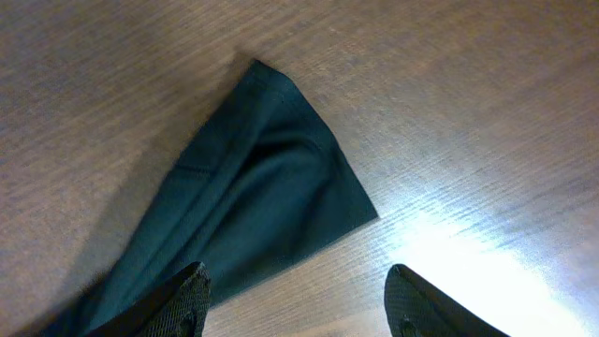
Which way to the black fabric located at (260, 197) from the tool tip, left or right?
left
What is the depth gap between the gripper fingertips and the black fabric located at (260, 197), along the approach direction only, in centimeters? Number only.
8.7
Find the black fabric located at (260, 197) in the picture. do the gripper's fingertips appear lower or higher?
lower
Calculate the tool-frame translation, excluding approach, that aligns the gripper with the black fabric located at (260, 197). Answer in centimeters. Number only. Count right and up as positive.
-2.2, -2.2
